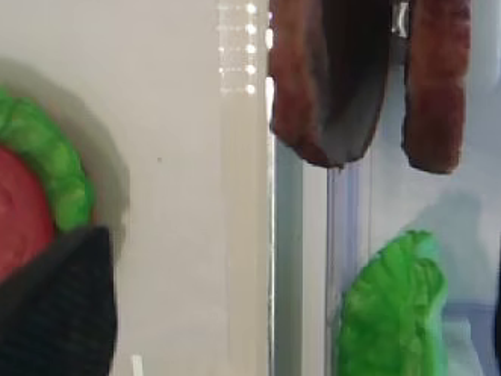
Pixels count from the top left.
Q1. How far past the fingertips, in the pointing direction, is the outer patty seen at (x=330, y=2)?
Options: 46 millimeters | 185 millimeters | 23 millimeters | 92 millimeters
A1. 92 millimeters

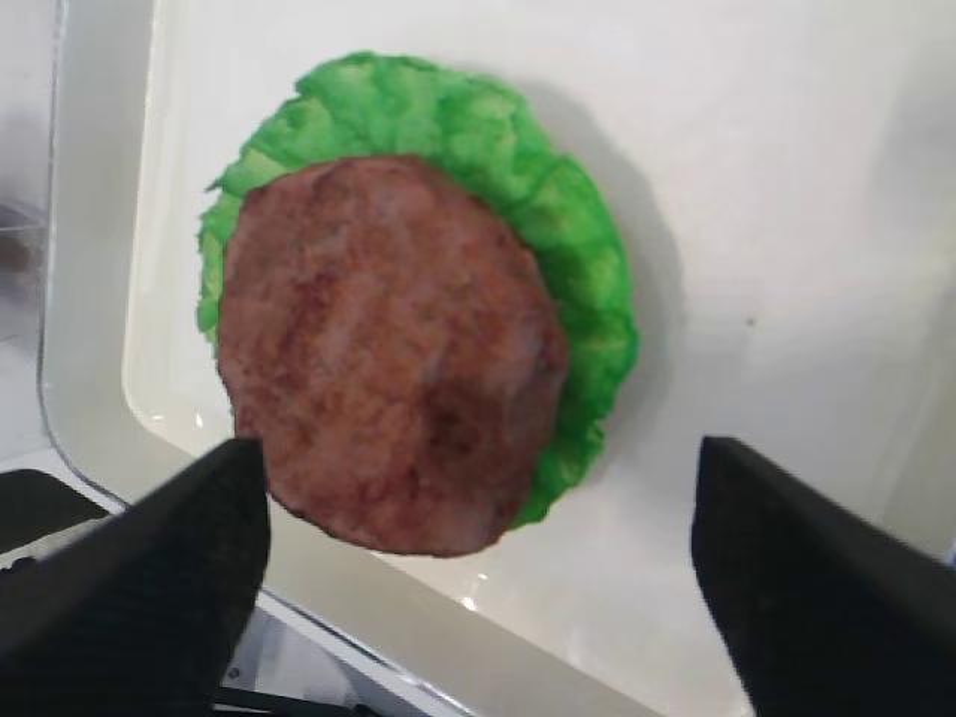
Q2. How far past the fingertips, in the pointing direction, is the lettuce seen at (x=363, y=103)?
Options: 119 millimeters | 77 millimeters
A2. 77 millimeters

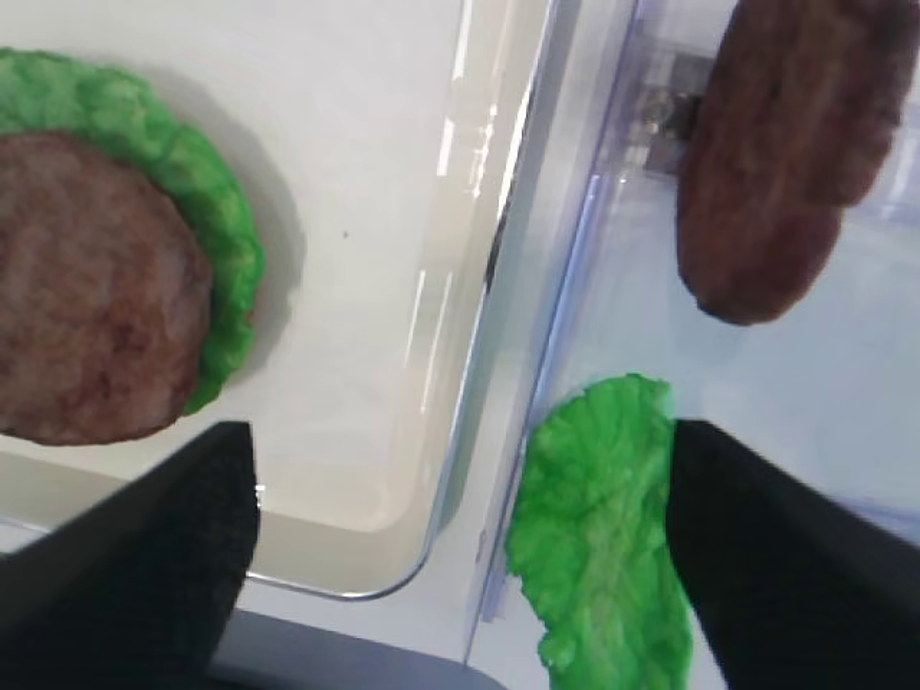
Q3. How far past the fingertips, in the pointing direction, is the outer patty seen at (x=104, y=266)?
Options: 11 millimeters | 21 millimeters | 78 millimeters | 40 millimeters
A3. 78 millimeters

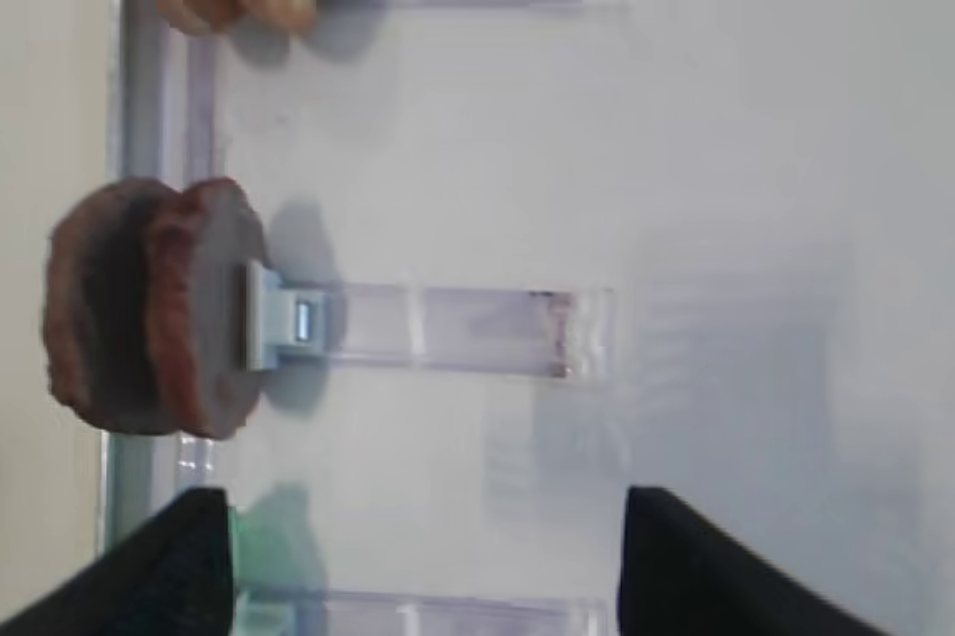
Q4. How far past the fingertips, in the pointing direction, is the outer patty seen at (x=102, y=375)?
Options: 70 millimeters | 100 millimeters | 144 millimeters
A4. 144 millimeters

